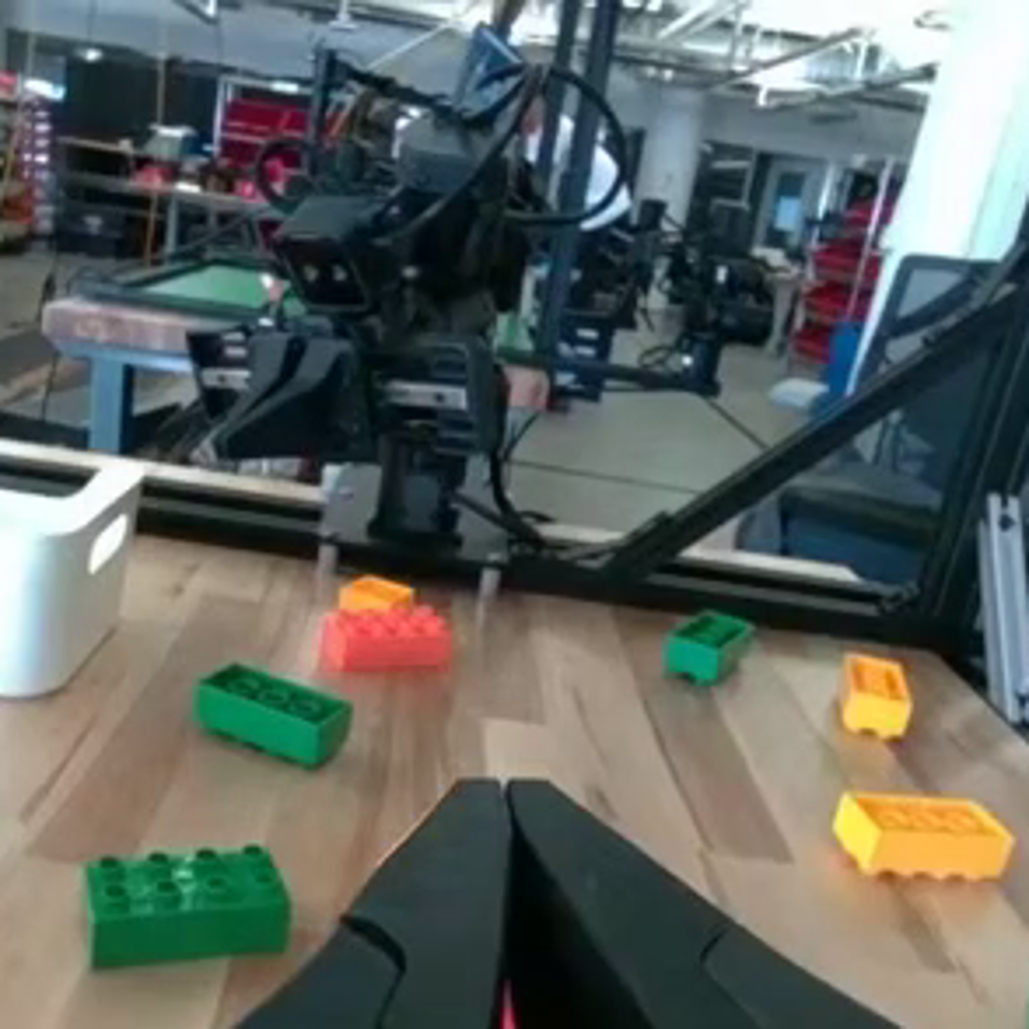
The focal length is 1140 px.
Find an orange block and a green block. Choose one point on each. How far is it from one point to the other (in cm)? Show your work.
Orange block: pixel (943, 838), depth ~ 47.1 cm
Green block: pixel (180, 904), depth ~ 36.0 cm
Offset in the image plane ~ 29.5 cm
Depth offset = 47.1 - 36.0 = 11.1 cm
Distance = sqrt(offset in the image plane**2 + depth offset**2) = sqrt(29.5**2 + 11.1**2) = 31.5 cm
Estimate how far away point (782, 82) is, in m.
3.904
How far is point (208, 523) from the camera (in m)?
0.747
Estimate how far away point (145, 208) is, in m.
4.508
